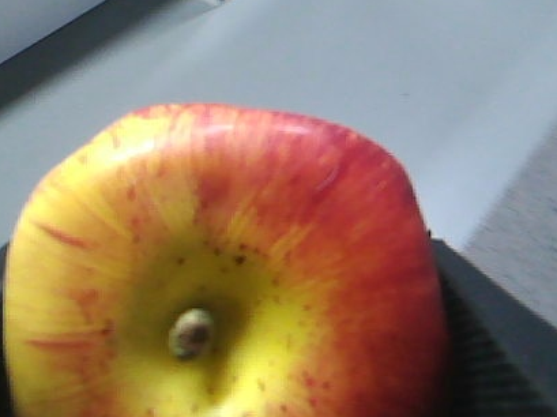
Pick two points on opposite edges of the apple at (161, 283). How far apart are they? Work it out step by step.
Real span ≈ 5.8 cm
Edge pixels: (4, 283), (437, 283)
Apparent span = 437 - 4 = 433 px
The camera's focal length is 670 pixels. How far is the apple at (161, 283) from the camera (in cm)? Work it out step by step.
Distance from the camera = focal length · real span / apparent span = 670 · 5.8 / 433 = 9.0 cm
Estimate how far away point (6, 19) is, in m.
1.932
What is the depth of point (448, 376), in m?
0.089
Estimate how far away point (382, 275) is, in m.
0.088
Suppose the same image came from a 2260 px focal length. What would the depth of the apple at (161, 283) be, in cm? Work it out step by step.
Distance from the camera = focal length · real span / apparent span = 2260 · 5.8 / 433 = 30.3 cm
